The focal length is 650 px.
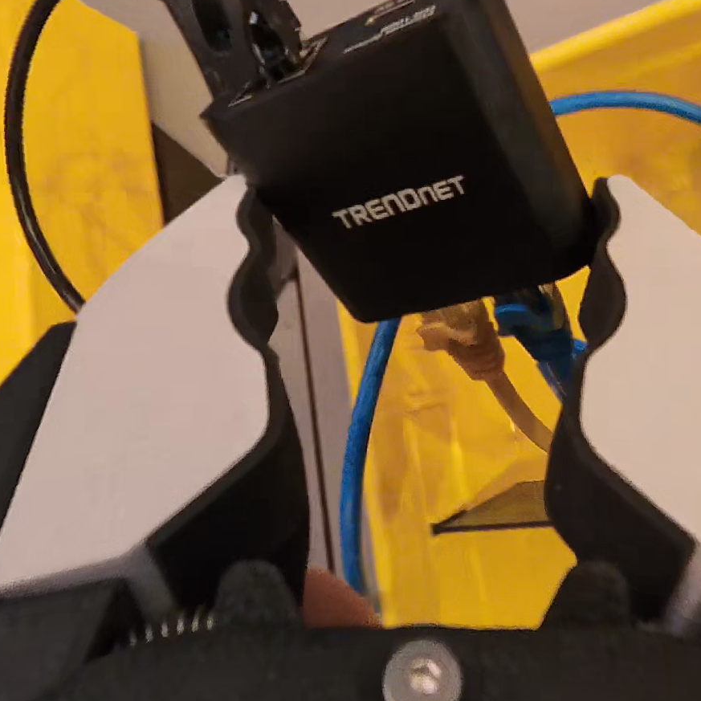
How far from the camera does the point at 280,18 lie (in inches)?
4.02

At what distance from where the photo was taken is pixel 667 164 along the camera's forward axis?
0.831 ft

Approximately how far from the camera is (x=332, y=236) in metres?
0.122

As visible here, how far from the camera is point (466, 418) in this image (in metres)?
0.280

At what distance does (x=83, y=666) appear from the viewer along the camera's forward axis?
0.195 feet

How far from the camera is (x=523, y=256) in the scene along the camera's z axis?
0.113 meters

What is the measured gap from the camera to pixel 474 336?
0.138 metres

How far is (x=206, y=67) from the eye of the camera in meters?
0.108
